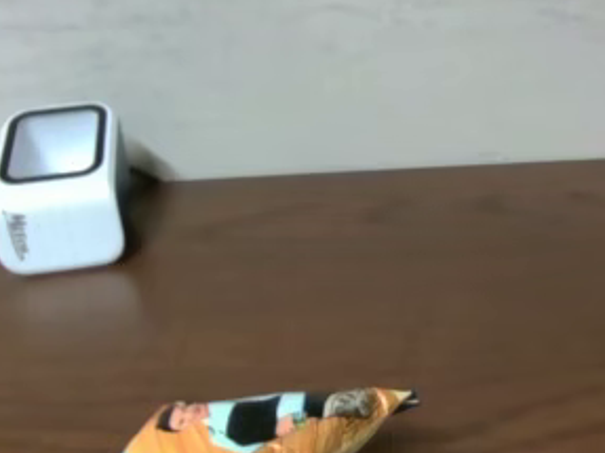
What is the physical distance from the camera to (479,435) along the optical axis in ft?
1.020

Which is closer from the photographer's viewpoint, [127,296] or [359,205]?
[127,296]

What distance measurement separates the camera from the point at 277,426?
9.79 inches

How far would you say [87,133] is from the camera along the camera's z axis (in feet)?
1.731

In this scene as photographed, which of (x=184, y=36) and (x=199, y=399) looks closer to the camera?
(x=199, y=399)

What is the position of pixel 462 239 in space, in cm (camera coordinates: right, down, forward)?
(11.6, 0.9, 48.3)

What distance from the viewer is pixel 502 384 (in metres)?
0.341

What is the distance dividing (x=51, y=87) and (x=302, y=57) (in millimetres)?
212

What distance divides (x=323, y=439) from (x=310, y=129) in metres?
0.401

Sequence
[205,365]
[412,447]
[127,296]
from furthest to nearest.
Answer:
1. [127,296]
2. [205,365]
3. [412,447]

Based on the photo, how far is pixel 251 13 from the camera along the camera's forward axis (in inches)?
21.96

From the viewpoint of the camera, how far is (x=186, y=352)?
1.315 feet

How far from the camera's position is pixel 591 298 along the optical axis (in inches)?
15.67

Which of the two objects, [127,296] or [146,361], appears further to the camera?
[127,296]

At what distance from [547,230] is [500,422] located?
203 mm

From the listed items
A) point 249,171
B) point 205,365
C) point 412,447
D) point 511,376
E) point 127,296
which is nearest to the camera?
point 412,447

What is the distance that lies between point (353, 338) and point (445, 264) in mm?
98

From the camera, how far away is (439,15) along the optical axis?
544mm

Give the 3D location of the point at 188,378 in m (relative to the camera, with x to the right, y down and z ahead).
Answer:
(-0.062, 0.084, 0.380)

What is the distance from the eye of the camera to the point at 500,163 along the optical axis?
59.5cm

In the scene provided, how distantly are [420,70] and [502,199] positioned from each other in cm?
12.7

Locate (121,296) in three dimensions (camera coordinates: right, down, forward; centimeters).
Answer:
(-11.9, 4.7, 46.6)

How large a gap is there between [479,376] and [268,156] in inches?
12.66
